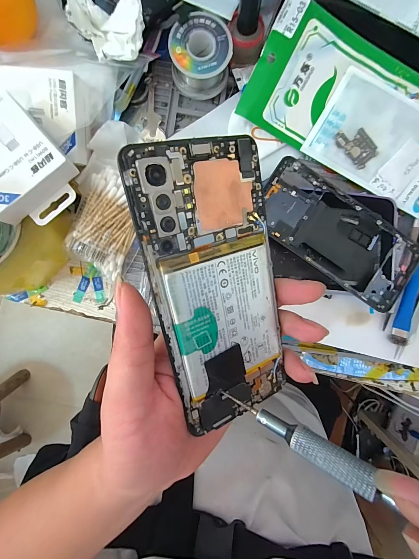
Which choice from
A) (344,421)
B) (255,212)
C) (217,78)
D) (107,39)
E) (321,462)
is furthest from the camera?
(344,421)

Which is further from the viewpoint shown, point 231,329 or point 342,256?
point 342,256

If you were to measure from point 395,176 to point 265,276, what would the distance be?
206 millimetres

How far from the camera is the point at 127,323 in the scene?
0.401 feet

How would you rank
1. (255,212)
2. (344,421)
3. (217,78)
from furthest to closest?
(344,421), (217,78), (255,212)

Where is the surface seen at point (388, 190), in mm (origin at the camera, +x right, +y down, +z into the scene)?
(177, -87, 260)

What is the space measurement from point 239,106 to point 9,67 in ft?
0.628

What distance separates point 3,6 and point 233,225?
261 millimetres

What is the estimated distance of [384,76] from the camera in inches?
9.38

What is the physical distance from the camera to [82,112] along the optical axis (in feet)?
0.735

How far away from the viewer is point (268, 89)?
242 mm

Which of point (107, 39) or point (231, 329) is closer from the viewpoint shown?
point (231, 329)

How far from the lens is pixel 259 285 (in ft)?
0.494

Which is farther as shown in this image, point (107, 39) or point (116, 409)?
point (107, 39)

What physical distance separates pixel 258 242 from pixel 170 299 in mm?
59

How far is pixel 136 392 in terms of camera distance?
4.87 inches

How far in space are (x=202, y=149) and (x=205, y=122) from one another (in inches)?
6.56

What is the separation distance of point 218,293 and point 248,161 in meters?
0.070

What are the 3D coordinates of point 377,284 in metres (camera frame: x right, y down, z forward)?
(0.158, 0.005, 0.248)

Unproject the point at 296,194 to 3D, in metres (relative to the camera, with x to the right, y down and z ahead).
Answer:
(0.081, -0.079, 0.247)

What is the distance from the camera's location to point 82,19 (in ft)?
0.728

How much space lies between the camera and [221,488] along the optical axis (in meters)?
0.269

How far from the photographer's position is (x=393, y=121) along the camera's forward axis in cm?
24.4
